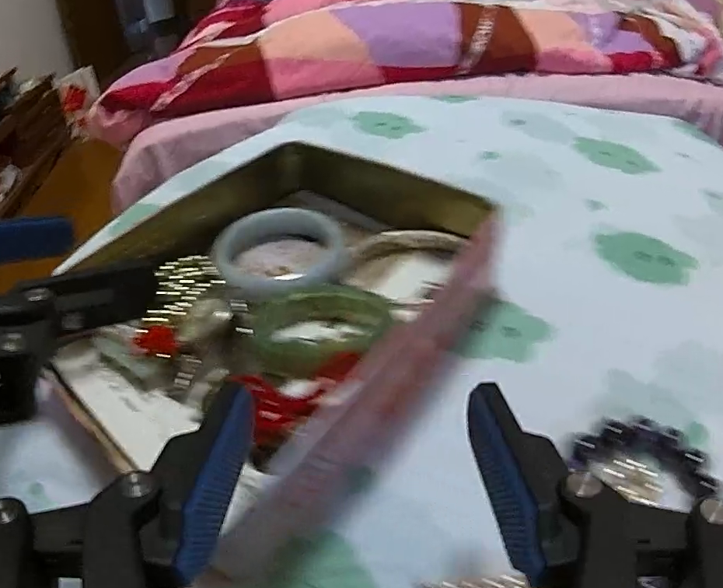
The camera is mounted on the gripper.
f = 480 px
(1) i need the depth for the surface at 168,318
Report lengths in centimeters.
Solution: 21.7
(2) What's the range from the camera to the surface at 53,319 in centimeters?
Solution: 10.6
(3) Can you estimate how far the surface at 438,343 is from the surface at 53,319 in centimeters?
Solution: 14.8
